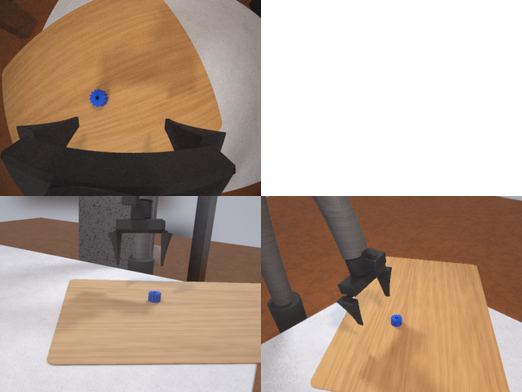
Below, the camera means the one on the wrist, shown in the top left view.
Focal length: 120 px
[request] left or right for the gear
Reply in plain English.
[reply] With the gripper as reference, the gear sits to the left.
